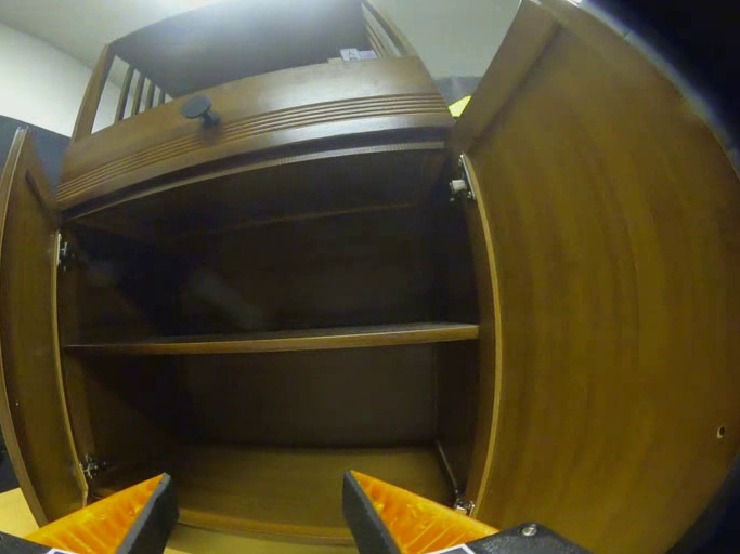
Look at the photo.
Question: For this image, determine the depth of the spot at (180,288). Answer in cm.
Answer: Roughly 51.3 cm.

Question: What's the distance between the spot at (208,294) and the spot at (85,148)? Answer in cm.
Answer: About 32.7 cm, straight-line.

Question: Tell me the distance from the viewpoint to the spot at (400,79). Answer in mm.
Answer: Depth: 291 mm.

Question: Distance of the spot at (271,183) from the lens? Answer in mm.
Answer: Maybe 326 mm.

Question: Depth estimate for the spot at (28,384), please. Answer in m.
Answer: Maybe 0.172 m.

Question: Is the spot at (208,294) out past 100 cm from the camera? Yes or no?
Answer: No.

